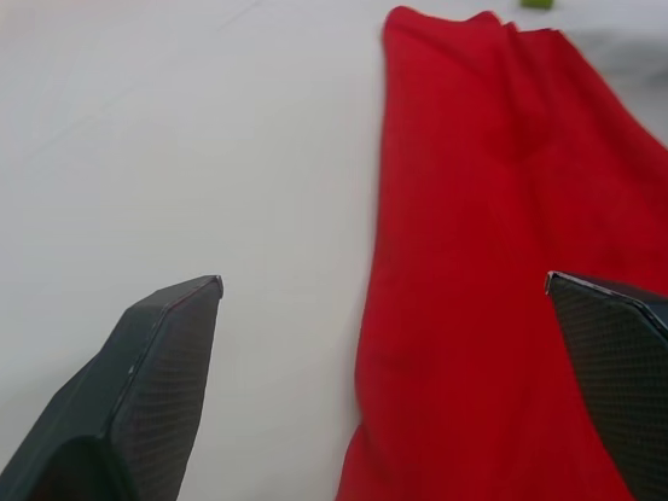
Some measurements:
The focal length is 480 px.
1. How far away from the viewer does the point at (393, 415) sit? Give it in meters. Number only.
0.156
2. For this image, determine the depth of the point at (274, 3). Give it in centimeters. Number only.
44.9
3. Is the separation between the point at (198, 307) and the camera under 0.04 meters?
no
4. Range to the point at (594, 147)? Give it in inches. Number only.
11.1
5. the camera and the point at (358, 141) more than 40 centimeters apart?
no
